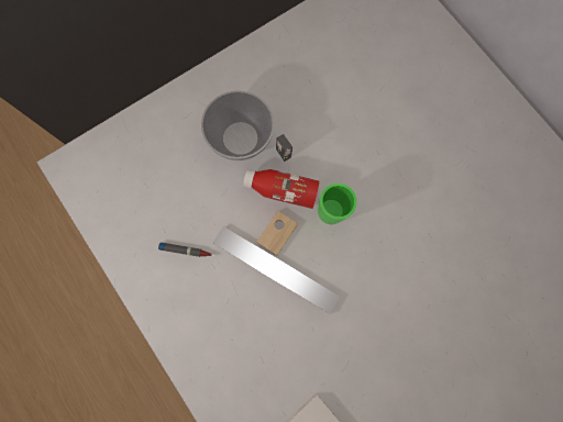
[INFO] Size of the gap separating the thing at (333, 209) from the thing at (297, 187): 0.006 meters
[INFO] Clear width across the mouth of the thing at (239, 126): 0.107 meters
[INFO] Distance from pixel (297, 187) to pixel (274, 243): 0.097 meters
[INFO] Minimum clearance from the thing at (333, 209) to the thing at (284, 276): 0.090 meters
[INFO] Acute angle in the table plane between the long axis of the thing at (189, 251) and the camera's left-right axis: 10°
